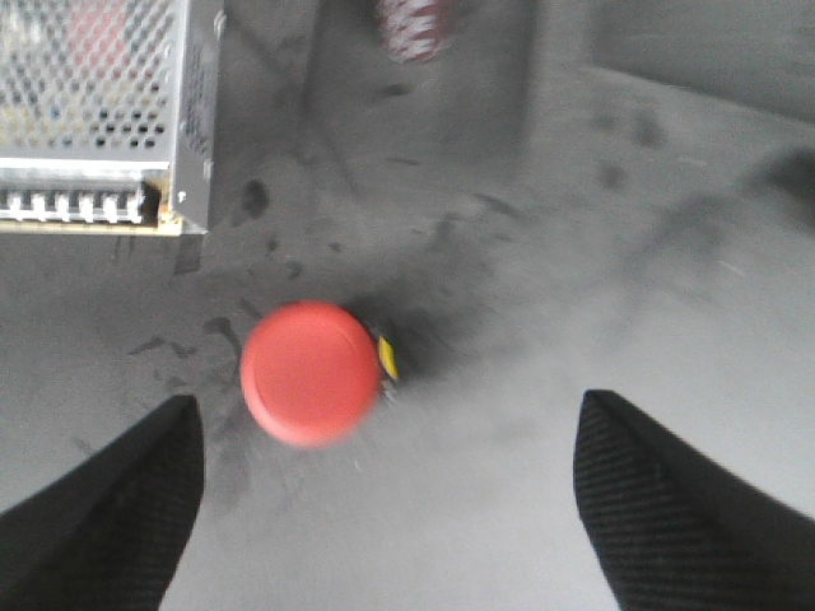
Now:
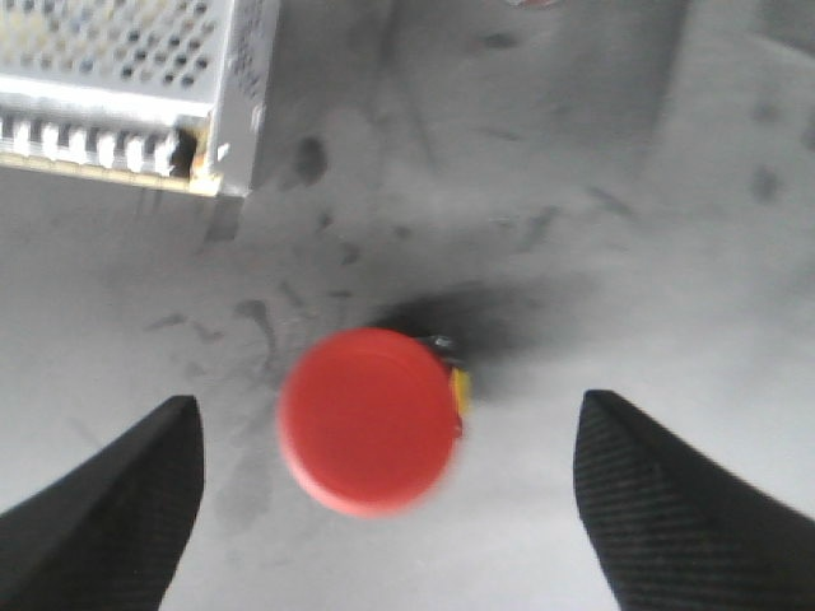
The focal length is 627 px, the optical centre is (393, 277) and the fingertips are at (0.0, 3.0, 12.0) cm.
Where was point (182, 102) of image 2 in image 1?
[146, 161]
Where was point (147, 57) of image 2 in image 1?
[115, 130]
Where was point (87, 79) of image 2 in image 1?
[68, 152]
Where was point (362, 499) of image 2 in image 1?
[310, 423]
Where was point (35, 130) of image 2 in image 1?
[26, 199]
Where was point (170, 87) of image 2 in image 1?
[135, 150]
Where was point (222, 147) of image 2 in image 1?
[181, 192]
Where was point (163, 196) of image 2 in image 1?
[136, 241]
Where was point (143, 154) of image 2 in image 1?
[117, 208]
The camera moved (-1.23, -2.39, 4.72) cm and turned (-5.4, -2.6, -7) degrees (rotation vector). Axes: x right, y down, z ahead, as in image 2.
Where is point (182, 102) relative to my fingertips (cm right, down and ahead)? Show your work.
In image 1: (146, 161)
Lens distortion: small
Without the rotation = (146, 161) rotated by (5.4, 2.6, 7) degrees = (192, 73)
Parallax in y = 73 - 102 = -29 px
Pixels from centre = 73 - 277 = -204 px
Depth = (focal length * move down - pixels from centre * move ahead) / parallax = (627 * (-2.39) - (-204) * 4.72) / (-29) = (-1498.53 - (-962.88)) / (-29) = -535.65 / (-29) = 18.5 cm
Right of the camera = (x - centre x) * depth / focal length = (182 - 393) * 18.5 / 627 = -6.2 cm
Down from the camera = (y - centre y) * depth / focal length = (102 - 277) * 18.5 / 627 = -5.2 cm
From the fingertips = (right, down, depth) - fingertips = (-6.2, -5.2, 18.5) - (0.0, 3.0, 12.0) = (-6.2, -8.2, 6.5) cm
Would closing now pinch that exact spot? no
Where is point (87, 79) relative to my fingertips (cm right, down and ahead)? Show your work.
In image 1: (68, 152)
Lens distortion: small
Without the rotation = (68, 152) rotated by (5.4, 2.6, 7) degrees = (116, 55)
Parallax in x = 116 - 87 = 29 px
Pixels from centre = 116 - 393 = -277 px
Depth = (focal length * move right - pixels from centre * move ahead) / parallax = (627 * (-1.23) - (-277) * 4.72) / 29 = (-771.21 - (-1307.44)) / 29 = 536.23 / 29 = 18.5 cm
Right of the camera = (x - centre x) * depth / focal length = (87 - 393) * 18.5 / 627 = -9.0 cm
Down from the camera = (y - centre y) * depth / focal length = (79 - 277) * 18.5 / 627 = -5.8 cm
From the fingertips = (right, down, depth) - fingertips = (-9.0, -5.8, 18.5) - (0.0, 3.0, 12.0) = (-9.0, -8.8, 6.5) cm
Would closing now pinch that exact spot? no
